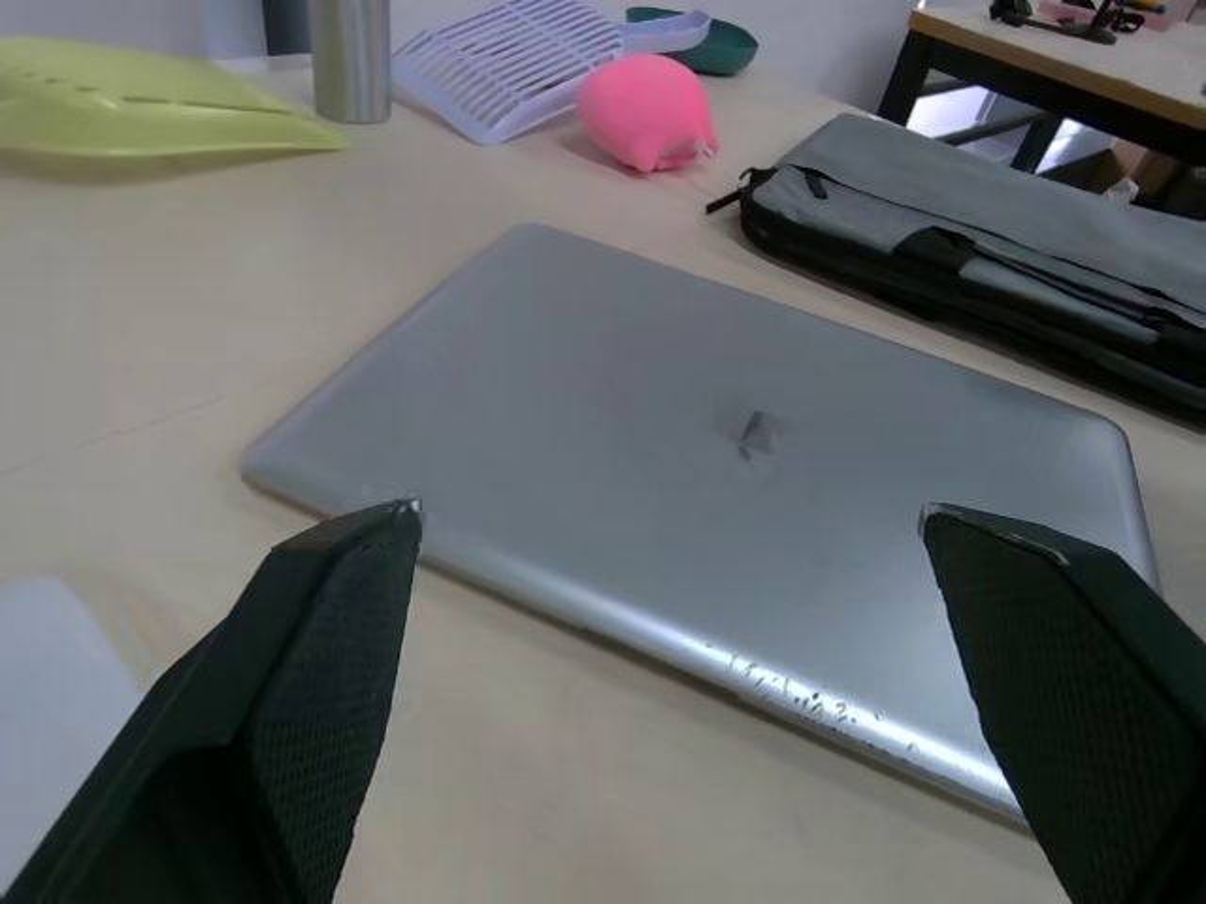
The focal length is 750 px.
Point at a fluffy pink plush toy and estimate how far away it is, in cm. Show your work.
Location: (643, 104)
Edge pixels: (584, 127), (707, 100)
Span in the image = sqrt((707 - 584)**2 + (127 - 100)**2) = 126 px
True span ~ 9.1 cm
Distance = focal length * true span / span in the image = 750 * 9.1 / 126 = 54.2 cm
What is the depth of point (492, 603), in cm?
22.7
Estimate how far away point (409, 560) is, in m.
0.099
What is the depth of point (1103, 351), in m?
0.402
